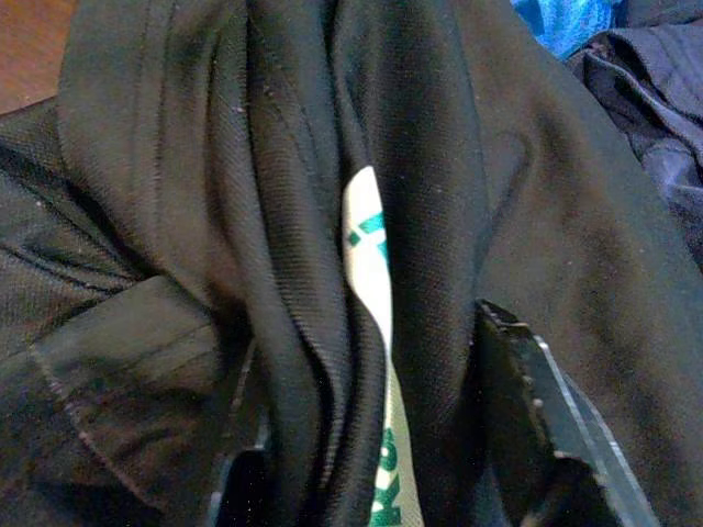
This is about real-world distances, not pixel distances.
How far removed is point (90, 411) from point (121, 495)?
0.059 feet

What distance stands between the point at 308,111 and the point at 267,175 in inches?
0.57

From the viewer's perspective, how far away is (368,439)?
0.237ft

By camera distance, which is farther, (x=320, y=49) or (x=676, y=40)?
(x=676, y=40)

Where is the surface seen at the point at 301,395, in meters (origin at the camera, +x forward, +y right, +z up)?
(0.071, -0.008, -0.022)

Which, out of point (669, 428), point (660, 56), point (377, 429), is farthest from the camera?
point (660, 56)

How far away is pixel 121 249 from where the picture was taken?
0.309ft

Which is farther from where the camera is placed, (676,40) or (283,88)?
(676,40)

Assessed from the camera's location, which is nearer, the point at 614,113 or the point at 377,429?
the point at 377,429

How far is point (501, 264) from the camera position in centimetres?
11.5

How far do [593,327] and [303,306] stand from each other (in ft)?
0.255

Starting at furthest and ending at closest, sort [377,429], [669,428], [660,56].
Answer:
[660,56]
[669,428]
[377,429]

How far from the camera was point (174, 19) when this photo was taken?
93 mm

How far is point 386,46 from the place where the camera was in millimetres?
100

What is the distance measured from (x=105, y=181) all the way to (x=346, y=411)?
6.5 centimetres

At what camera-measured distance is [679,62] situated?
20.5cm

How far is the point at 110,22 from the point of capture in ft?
0.310

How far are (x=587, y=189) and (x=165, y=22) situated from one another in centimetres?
10.9

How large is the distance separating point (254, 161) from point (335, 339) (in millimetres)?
36

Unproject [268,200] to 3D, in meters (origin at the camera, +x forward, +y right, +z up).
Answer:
(0.080, -0.015, 0.011)

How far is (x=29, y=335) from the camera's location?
8.7 centimetres

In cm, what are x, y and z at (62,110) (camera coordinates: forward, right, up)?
(9.0, -6.0, 3.1)

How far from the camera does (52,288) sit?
0.292ft
